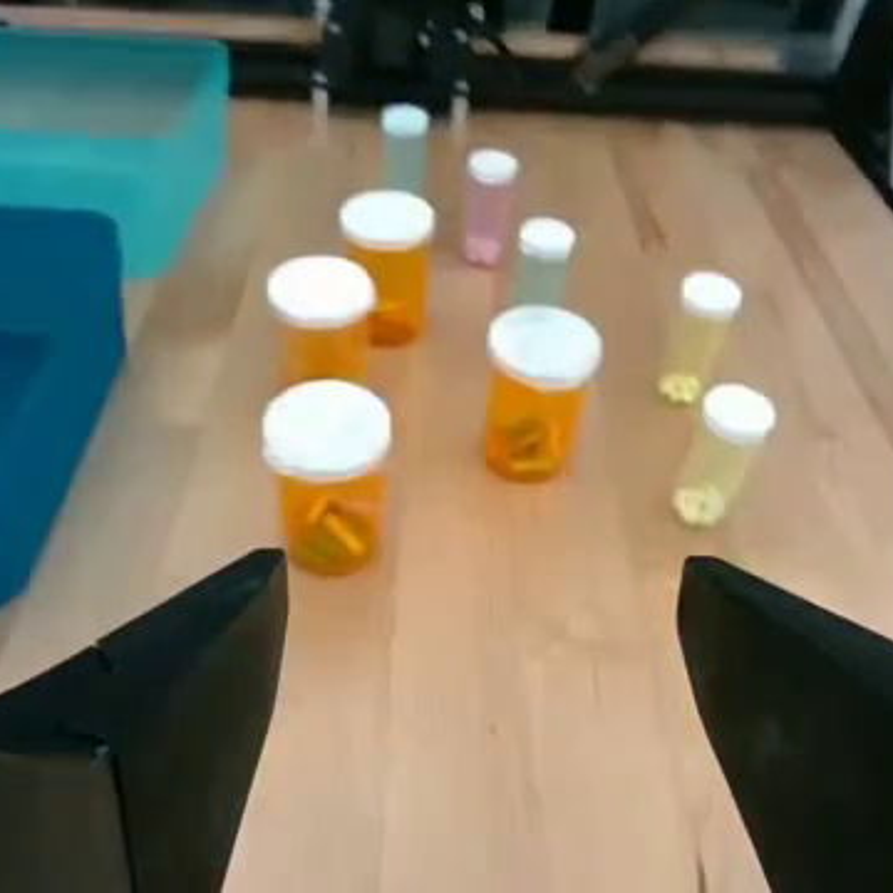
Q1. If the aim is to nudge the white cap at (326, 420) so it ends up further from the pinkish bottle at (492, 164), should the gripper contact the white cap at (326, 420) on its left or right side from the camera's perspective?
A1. Right

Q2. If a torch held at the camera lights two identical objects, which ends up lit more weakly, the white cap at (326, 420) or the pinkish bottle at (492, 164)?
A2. The pinkish bottle

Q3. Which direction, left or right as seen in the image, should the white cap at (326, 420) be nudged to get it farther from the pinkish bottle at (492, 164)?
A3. Left

